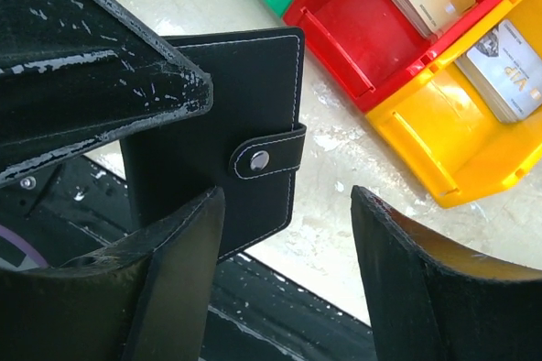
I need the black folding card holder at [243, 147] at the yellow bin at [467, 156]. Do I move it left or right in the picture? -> Right.
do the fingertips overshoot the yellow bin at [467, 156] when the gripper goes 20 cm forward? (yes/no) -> Yes.
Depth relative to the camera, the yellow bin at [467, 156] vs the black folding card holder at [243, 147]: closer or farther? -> Farther.
